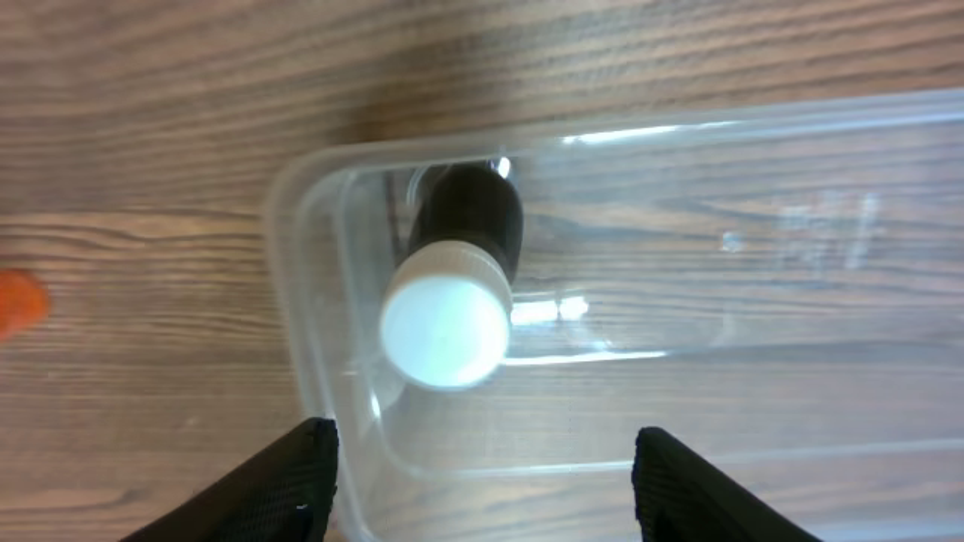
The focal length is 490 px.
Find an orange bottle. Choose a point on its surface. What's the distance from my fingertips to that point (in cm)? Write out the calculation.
Where the fingertips would meet: pixel (479, 445), depth ≈ 9.5 cm
Orange bottle: pixel (24, 301), depth ≈ 21.6 cm
Ahead = object depth - fingertip depth = 21.6 - 9.5 = 12.1 cm
Right of the fingertips ≈ -20.4 cm
Down from the fingertips ≈ -2.1 cm
Distance = sqrt(ahead^2 + right^2 + down^2) = sqrt(12.1^2 + (-20.4)^2 + (-2.1)^2) = 23.8 cm
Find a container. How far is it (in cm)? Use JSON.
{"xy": [738, 286], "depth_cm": 22.5}
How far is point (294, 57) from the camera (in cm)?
19.0
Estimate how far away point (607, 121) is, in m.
0.198
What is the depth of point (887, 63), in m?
0.190
